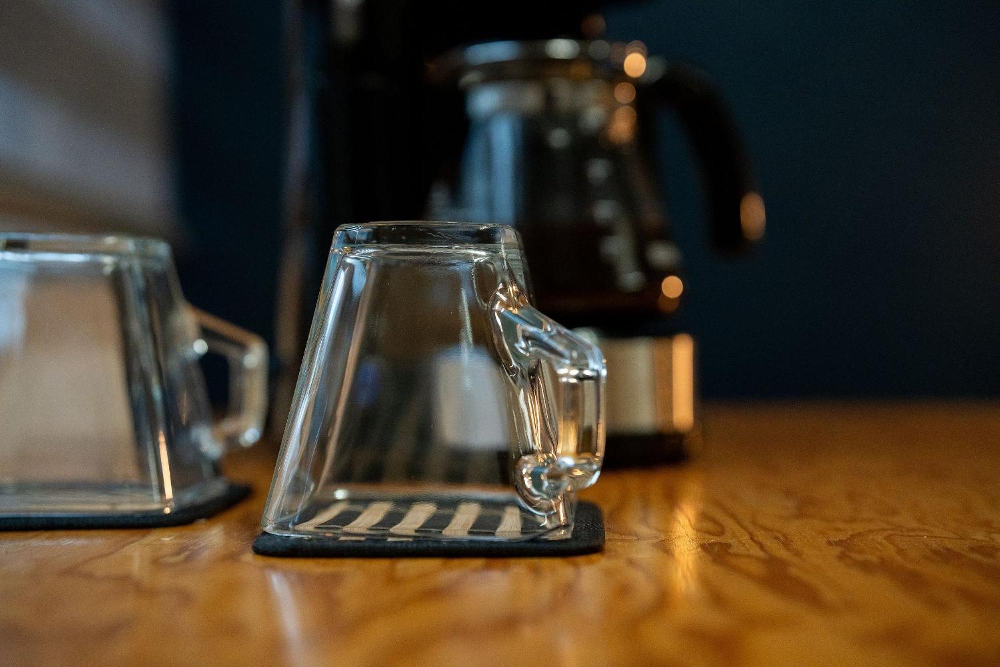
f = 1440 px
**Whats the length of the clear glass handle located at (559, 411)
A. 6 cm
B. 13 cm**
A. 6 cm

**For a two-finger grasp, how wide is the clear glass handle located at (559, 411)? Roughly is fine.**
2 cm

**Do you know how wide the glass mug located at (435, 396) is?
A. 38 cm
B. 19 cm
C. 5 cm
D. 10 cm**
D. 10 cm

**How far would I have to move to get from the black felt coaster located at (439, 548) to the glass mug located at (435, 396) in a straight line?
A. 24 cm
B. 13 cm
C. 7 cm
D. 43 cm**
C. 7 cm

